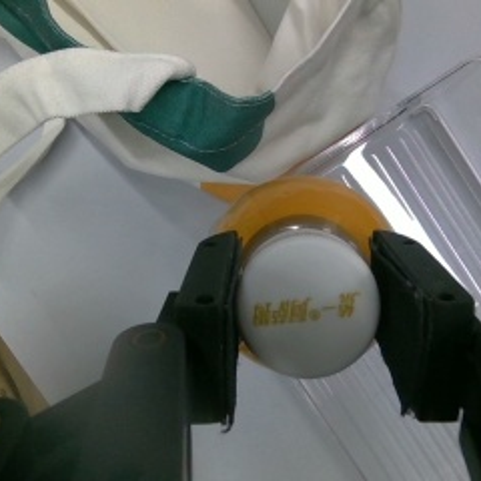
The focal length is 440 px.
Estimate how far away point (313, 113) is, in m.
0.187
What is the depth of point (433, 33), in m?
0.271
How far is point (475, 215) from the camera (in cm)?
27.4
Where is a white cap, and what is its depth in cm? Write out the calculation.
Pixel: (309, 291)
Edges: (307, 229), (307, 377)
Size in the image = 377 − 229 = 148 px
True size ≈ 3.0 cm
Depth = focal length × true size ÷ size in the image = 440 × 3.0 ÷ 148 = 8.9 cm
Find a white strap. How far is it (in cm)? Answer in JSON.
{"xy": [73, 83], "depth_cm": 15.3}
